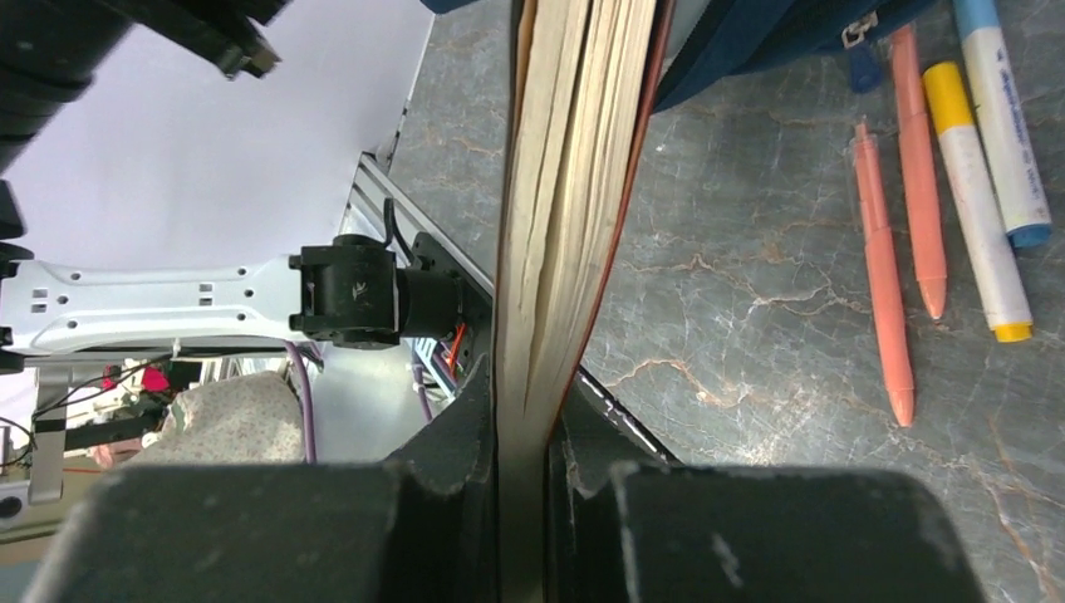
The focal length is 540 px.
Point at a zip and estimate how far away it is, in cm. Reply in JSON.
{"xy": [863, 65], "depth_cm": 26.5}
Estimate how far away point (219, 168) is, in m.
0.630
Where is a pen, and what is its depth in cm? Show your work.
Location: (882, 266)
Edges: (861, 122), (904, 426)
Size in the image = √((904 - 861)² + (426 - 122)²) = 307 px
Physical size ≈ 14.4 cm
Depth = focal length · physical size / size in the image = 540 · 14.4 / 307 = 25.3 cm
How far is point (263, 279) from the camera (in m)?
0.405
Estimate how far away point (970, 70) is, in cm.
23.0
